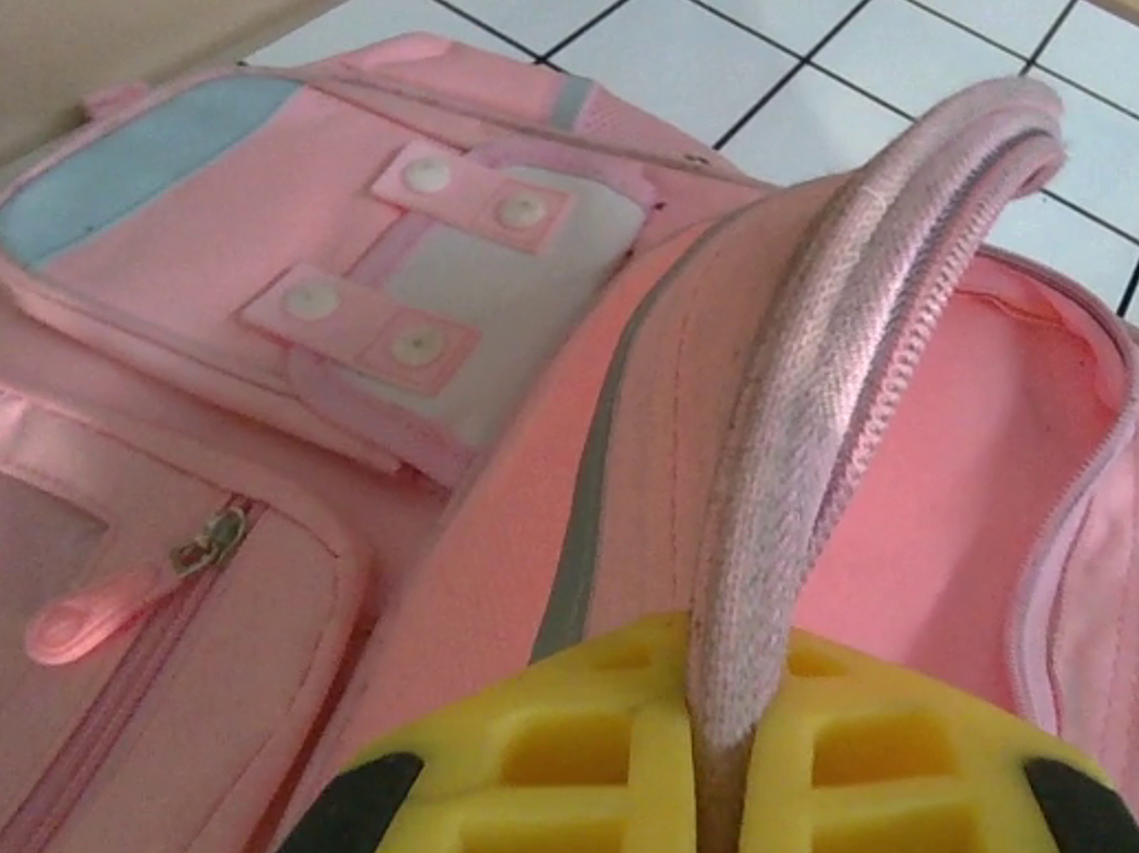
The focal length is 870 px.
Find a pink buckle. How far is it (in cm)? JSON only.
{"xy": [351, 322], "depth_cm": 27.7}
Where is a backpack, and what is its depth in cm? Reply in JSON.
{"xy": [415, 371], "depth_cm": 27.0}
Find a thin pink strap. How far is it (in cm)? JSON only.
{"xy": [884, 256], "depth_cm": 8.4}
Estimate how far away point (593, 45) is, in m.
0.449
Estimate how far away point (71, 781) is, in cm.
21.2
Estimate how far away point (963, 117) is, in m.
0.099
